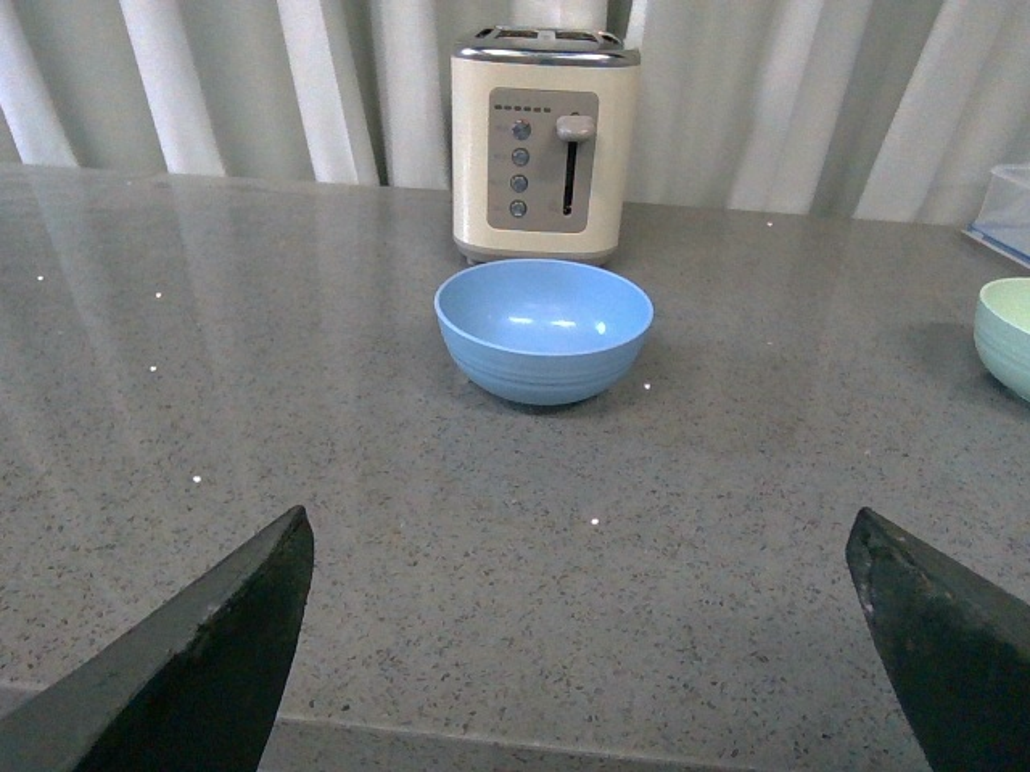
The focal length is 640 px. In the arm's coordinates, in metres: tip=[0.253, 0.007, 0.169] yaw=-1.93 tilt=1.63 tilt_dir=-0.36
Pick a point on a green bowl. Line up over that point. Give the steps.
Green bowl: at (1009, 333)
Spot straight below the gripper: below the image
Error right in the image ≈ 0.306 m
Error up in the image ≈ 0.293 m
Image right, in the arm's axes = (cos(yaw), sin(yaw)) = (cos(-1.93), sin(-1.93)) = (-0.352, -0.936)
Image up, in the arm's axes = (-sin(yaw), cos(yaw)) = (0.936, -0.352)
Move = error right × image right + error up × image up = 0.306 × (-0.352, -0.936) + 0.293 × (0.936, -0.352) = (0.167, -0.390) m
Target = tip + move = (0.253, 0.007) + (0.167, -0.390) = (0.420, -0.383) m
Length of the move = √(0.167² + (-0.390)²) = 0.424 m
Lined up already (within 0.02 m)? 0.424 ≥ 0.02, so no
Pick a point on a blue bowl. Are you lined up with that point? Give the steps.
Blue bowl: at (546, 330)
Spot straight below the gripper: below the image
Error right in the image ≈ 0.018 m
Error up in the image ≈ 0.358 m
Image right, in the arm's axes = (cos(yaw), sin(yaw)) = (cos(-1.93), sin(-1.93)) = (-0.352, -0.936)
Image up, in the arm's axes = (-sin(yaw), cos(yaw)) = (0.936, -0.352)
Move = error right × image right + error up × image up = 0.018 × (-0.352, -0.936) + 0.358 × (0.936, -0.352) = (0.329, -0.143) m
Target = tip + move = (0.253, 0.007) + (0.329, -0.143) = (0.582, -0.136) m
Length of the move = √(0.329² + (-0.143)²) = 0.359 m
Lined up (within 0.02 m)? 0.359 ≥ 0.02, so no
